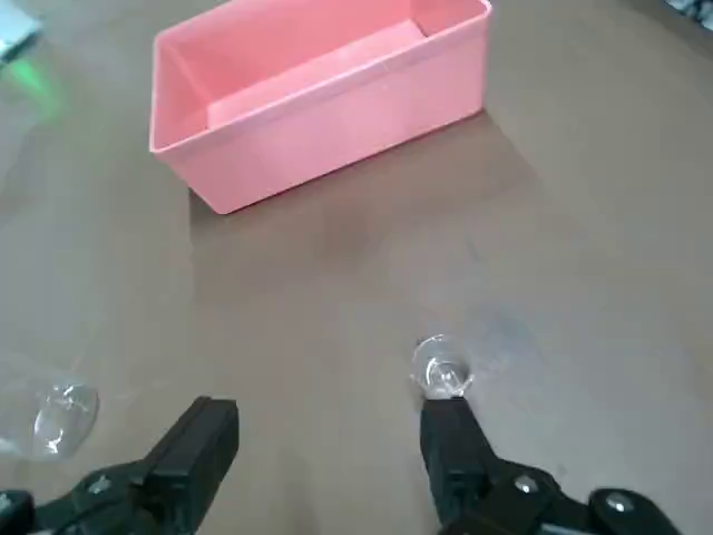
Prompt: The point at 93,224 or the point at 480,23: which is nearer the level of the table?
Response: the point at 93,224

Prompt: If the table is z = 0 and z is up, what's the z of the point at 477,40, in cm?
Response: about 8.4 centimeters

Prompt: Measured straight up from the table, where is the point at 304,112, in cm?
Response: about 8.3 centimeters

